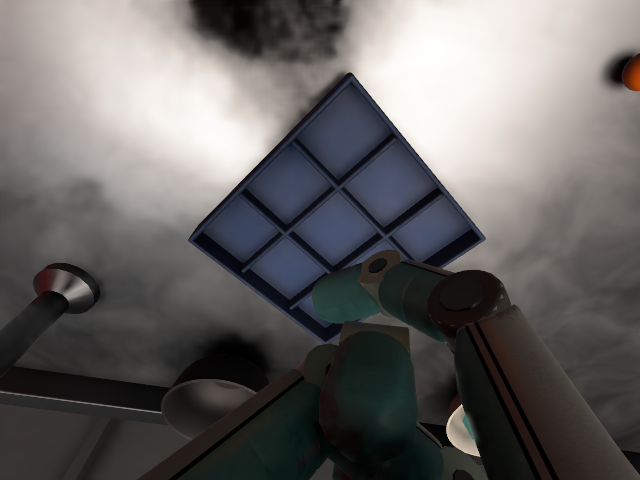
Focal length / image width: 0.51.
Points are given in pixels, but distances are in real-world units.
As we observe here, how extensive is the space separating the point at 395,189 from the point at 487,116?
2.60 inches

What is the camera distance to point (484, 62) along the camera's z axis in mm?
182

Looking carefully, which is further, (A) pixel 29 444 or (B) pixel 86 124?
(A) pixel 29 444

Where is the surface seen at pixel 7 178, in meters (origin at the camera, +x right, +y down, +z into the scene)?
(-0.203, -0.040, 0.219)

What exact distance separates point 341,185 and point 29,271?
247 millimetres

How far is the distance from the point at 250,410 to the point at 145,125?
0.637 feet

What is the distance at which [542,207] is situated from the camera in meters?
0.225

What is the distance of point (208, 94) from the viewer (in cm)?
19.2

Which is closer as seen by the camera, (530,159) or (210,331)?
(530,159)

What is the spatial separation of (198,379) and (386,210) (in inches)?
7.19

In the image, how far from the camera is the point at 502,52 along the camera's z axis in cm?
18.0

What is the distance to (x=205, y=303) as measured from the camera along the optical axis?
10.65 inches

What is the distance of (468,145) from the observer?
0.205 m

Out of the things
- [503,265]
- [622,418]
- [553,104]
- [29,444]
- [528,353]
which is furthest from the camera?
[29,444]

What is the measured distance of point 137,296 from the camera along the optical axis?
0.268 meters

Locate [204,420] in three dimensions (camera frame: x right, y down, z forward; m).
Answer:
(-0.103, 0.161, 0.301)

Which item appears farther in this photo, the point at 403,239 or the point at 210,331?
the point at 210,331

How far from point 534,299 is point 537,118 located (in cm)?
14.2

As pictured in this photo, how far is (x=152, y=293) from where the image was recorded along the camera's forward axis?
266 mm

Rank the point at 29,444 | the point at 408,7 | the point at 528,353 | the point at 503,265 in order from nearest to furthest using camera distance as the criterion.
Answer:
the point at 528,353 < the point at 408,7 < the point at 503,265 < the point at 29,444

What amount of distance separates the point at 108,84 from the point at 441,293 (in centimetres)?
21.0

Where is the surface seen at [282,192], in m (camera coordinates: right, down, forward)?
(-0.024, -0.030, 0.215)

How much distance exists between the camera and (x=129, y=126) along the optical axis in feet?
0.662
